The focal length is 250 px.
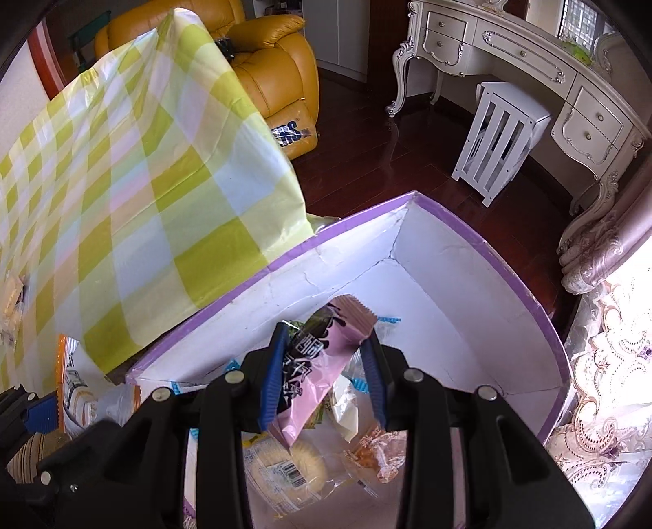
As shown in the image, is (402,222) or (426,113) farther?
(426,113)

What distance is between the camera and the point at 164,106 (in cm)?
20.7

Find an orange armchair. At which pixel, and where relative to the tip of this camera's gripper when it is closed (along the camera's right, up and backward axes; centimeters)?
[265, 69], offset (-22.0, 76.9, -56.5)

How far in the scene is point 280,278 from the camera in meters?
0.203

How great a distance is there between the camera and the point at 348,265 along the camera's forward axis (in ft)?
0.847

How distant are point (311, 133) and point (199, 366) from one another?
0.974m

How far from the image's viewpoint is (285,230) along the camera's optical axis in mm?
165

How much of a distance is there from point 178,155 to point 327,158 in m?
0.981

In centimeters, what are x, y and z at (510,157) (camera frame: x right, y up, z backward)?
(70.7, 42.1, -69.3)

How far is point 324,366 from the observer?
0.102m

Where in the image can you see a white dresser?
[530,61]

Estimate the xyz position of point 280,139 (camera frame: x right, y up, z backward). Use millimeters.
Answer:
(-174, 499, -873)

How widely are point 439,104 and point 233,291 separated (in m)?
1.827

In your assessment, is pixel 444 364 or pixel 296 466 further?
pixel 444 364

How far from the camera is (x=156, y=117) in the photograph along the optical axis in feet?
0.718

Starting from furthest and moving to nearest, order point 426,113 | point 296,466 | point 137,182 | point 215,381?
point 426,113 > point 137,182 > point 296,466 > point 215,381

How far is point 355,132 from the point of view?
1188 mm

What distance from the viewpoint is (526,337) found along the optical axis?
0.572ft

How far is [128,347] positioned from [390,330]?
255mm

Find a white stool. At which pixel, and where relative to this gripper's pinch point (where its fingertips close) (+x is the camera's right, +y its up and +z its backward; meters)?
[501, 138], offset (0.661, 0.520, -0.544)
